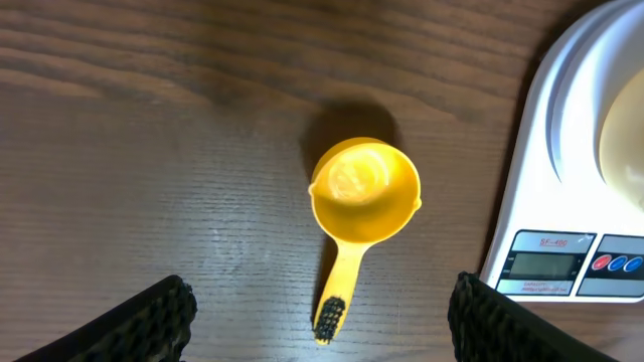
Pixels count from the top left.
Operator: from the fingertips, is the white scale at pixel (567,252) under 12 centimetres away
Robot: Nope
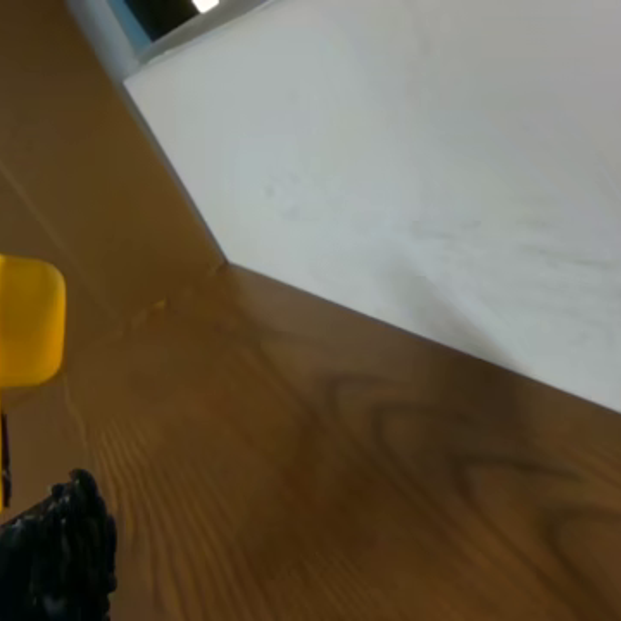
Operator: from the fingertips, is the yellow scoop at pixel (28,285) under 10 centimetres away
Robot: Nope
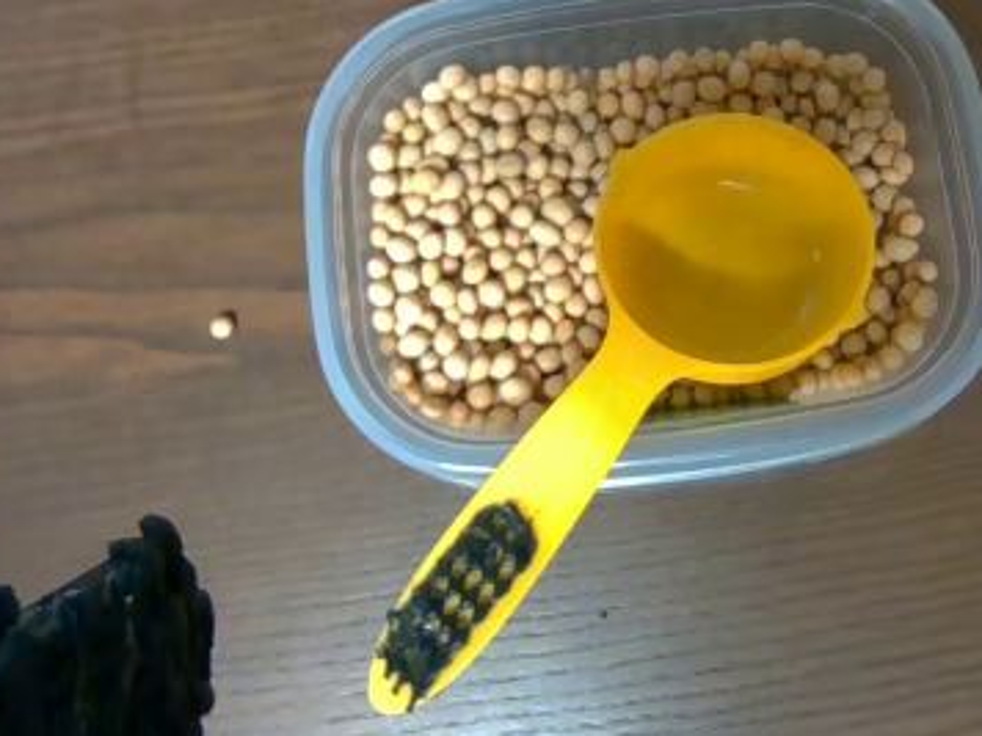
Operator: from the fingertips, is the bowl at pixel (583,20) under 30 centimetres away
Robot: Yep
